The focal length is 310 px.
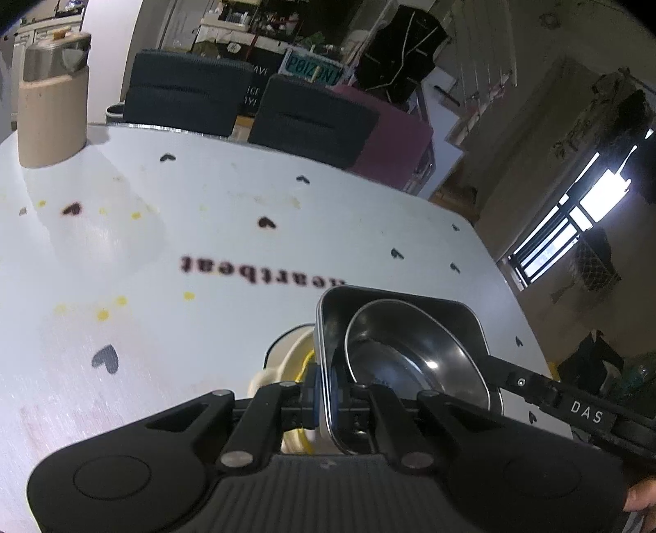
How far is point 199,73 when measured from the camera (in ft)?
2.176

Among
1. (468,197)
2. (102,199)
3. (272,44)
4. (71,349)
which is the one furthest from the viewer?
(468,197)

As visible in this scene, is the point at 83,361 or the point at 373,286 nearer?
the point at 83,361

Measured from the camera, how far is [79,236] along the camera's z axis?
28.6 centimetres

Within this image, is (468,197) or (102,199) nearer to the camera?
(102,199)

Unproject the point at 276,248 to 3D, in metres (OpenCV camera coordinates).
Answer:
(-0.071, -0.072, 0.420)

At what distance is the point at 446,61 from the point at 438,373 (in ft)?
7.645

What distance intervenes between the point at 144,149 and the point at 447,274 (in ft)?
2.078

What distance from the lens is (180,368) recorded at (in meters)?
0.267

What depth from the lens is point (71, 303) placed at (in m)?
0.242

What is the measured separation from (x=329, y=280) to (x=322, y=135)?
723 mm

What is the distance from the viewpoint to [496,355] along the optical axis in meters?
0.497

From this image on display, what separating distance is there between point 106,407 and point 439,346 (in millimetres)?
283

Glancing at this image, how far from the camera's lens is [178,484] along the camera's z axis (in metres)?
0.048

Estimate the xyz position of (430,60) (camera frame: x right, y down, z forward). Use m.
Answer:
(0.701, -1.624, 1.516)

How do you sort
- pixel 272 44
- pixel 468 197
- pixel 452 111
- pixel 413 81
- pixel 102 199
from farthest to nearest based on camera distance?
pixel 468 197, pixel 452 111, pixel 413 81, pixel 272 44, pixel 102 199

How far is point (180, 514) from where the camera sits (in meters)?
0.040

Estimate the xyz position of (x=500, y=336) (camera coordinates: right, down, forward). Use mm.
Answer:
(347, 73, 541)

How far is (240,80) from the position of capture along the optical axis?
0.715 m

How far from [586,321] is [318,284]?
2.262 m

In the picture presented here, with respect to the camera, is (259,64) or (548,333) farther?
(548,333)

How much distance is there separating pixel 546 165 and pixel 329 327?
3.042 meters

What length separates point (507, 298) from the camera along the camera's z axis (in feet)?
2.145
